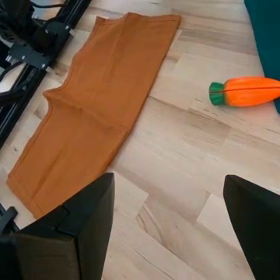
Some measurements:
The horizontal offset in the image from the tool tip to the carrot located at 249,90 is 12 centimetres to the right.
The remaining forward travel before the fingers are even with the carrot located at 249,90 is 22 centimetres.
